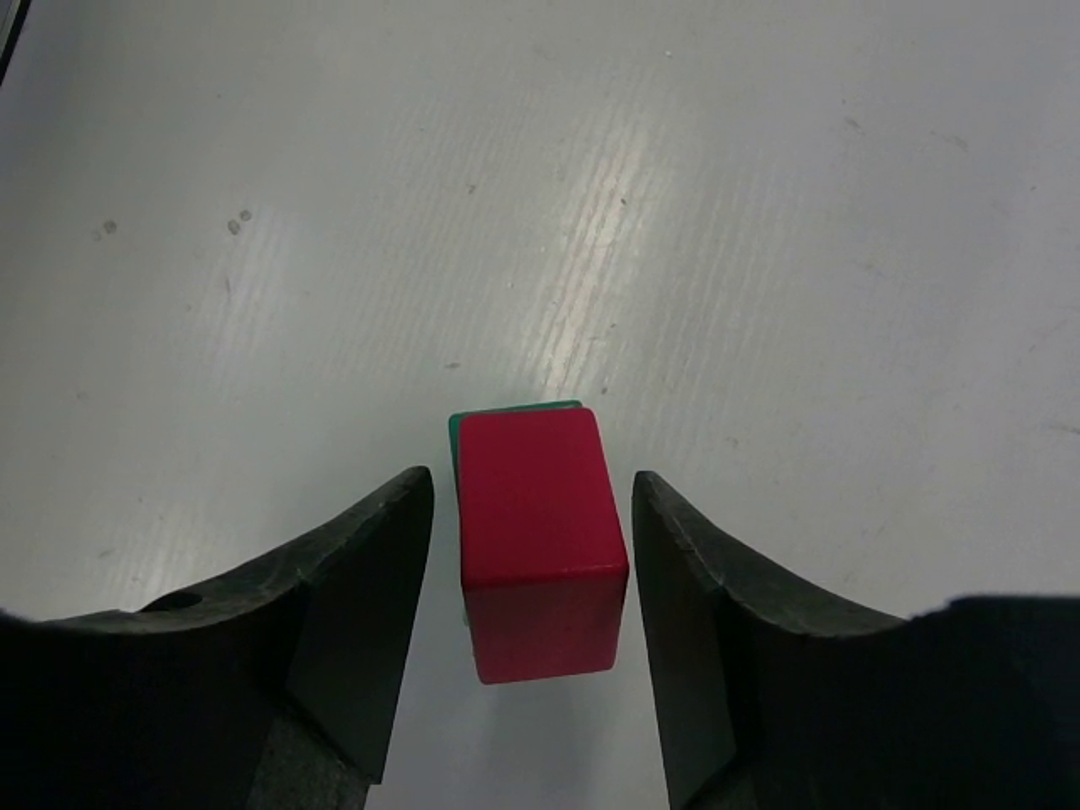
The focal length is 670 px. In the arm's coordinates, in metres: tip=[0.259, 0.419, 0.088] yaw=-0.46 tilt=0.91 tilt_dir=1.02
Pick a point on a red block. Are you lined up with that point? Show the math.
Red block: at (545, 569)
Going straight down, the gripper lands at: (528, 485)
Error right in the image ≈ 0.002 m
Error up in the image ≈ -0.013 m
Image right, in the arm's axes = (cos(yaw), sin(yaw)) = (cos(-0.46), sin(-0.46)) = (0.896, -0.444)
Image up, in the arm's axes = (-sin(yaw), cos(yaw)) = (0.444, 0.896)
Move = error right × image right + error up × image up = 0.002 × (0.896, -0.444) + (-0.013) × (0.444, 0.896) = (-0.004, -0.013) m
Target = tip + move = (0.259, 0.419) + (-0.004, -0.013) = (0.255, 0.406) m
Length of the move = √((-0.004)² + (-0.013)²) = 0.014 m
Lined up (within 0.02 m)? 0.014 < 0.02, so yes
